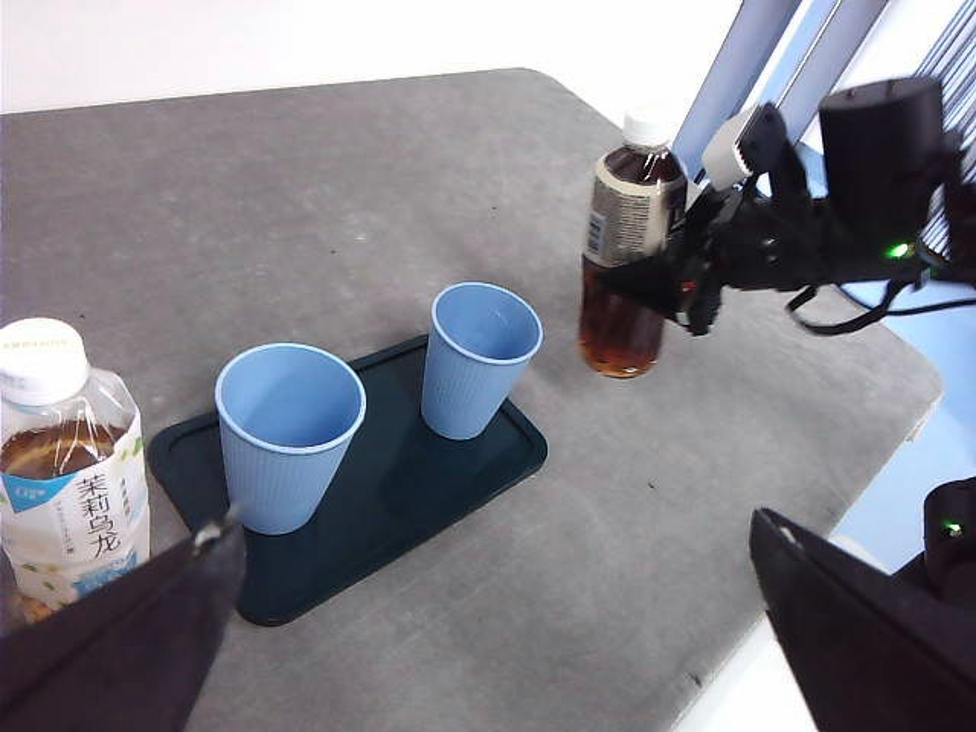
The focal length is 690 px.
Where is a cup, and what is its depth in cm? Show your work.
Location: (290, 397)
Edges: (283, 344), (307, 520)
Size in the image = √((307 - 283)² + (520 - 344)²) = 178 px
True size ≈ 11.8 cm
Depth = focal length · true size / size in the image = 690 · 11.8 / 178 = 45.7 cm
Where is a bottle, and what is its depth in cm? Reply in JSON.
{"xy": [642, 183], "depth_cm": 47.4}
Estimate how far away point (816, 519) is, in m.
0.628
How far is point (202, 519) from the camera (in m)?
0.451
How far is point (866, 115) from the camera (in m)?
0.368
